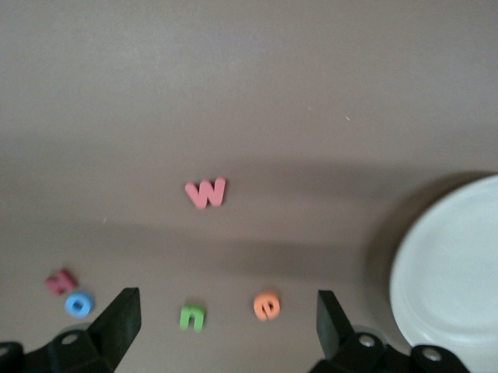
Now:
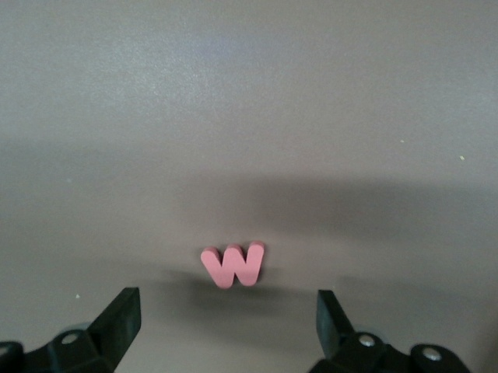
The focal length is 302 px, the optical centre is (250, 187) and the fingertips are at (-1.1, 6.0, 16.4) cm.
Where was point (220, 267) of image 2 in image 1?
[197, 195]
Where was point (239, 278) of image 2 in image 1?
[210, 201]
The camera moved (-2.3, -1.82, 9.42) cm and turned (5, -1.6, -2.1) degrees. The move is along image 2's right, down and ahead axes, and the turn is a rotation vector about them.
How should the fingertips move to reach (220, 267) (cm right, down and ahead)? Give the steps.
Same point in image 1: (197, 195)
Lens distortion: small
Corrected for the turn = (197, 195) rotated by (-5, 1.6, 2.1) degrees = (205, 220)
Shift in y = 220 - 267 = -47 px
Pixels from centre = 220 - 187 = 33 px
Depth = (focal length × move down - pixels from centre × move ahead) / shift = (302 × (-1.82) - 33 × 9.42) / (-47) = (-549.64 - 310.86) / (-47) = -860.5 / (-47) = 18.3 cm
Right of the camera = (x - centre x) × depth / focal length = (220 - 250) × 18.3 / 302 = -1.8 cm
Down from the camera = (y - centre y) × depth / focal length = (267 - 187) × 18.3 / 302 = 4.8 cm
Offset = (right, down, depth) - fingertips = (-1.8, 4.8, 18.3) - (-1.1, 6.0, 16.4) = (-0.7, -1.2, 1.9) cm
Would closing now pinch that exact spot? no
